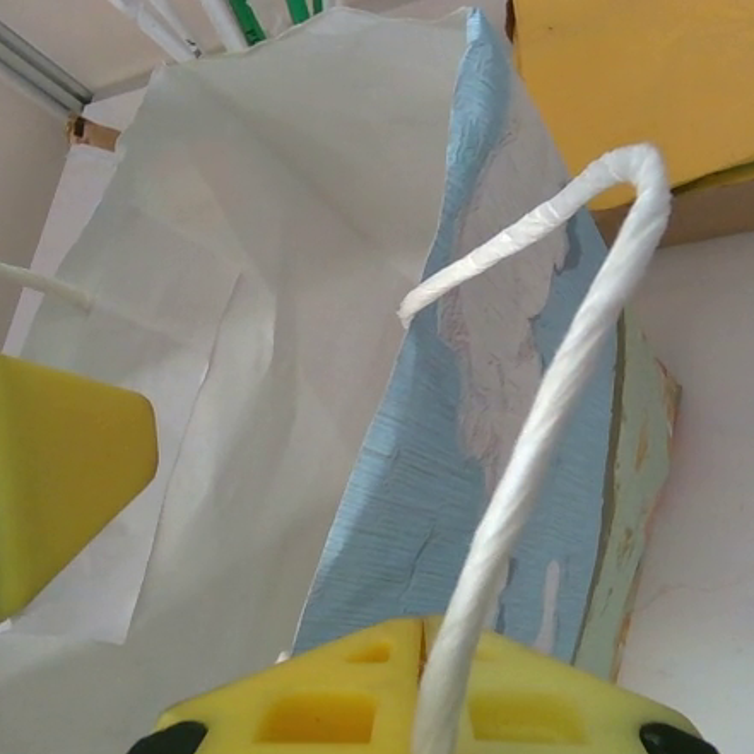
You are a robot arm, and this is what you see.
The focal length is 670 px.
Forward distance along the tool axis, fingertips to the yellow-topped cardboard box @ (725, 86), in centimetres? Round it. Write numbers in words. Thirty-one centimetres.
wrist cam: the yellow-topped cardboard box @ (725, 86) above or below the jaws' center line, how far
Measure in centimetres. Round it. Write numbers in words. Seven centimetres up.
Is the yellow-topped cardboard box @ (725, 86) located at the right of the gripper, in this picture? Yes.
